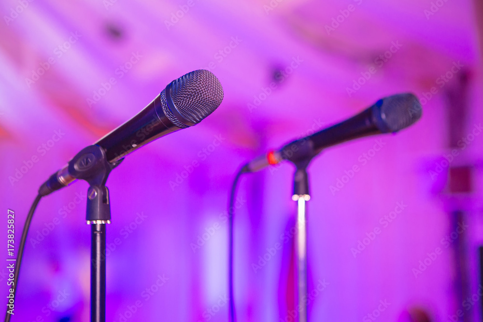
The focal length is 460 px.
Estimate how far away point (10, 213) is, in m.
0.58
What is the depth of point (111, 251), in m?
0.64
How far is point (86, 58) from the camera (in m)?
0.63
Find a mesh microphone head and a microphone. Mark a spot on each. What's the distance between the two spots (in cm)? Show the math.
Mesh microphone head: at (191, 98), depth ~ 44.1 cm
Microphone: at (154, 120), depth ~ 44.9 cm
Offset across the image ~ 4.2 cm
Depth offset = 44.9 - 44.1 = 0.8 cm
Distance = sqrt(offset across the image**2 + depth offset**2) = sqrt(4.2**2 + 0.8**2) = 4.3 cm
